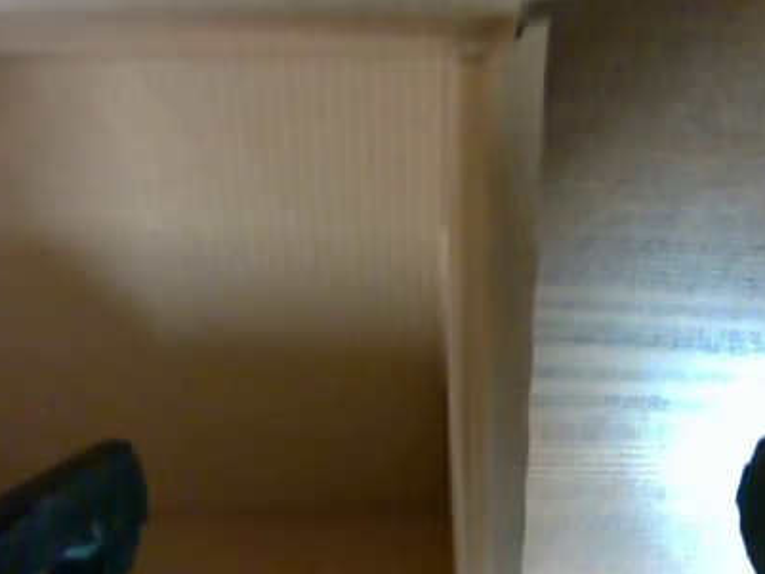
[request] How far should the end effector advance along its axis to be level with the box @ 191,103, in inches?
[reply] 3.1
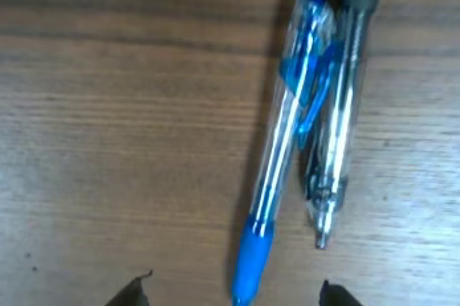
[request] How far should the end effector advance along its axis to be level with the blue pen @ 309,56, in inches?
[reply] 2.1
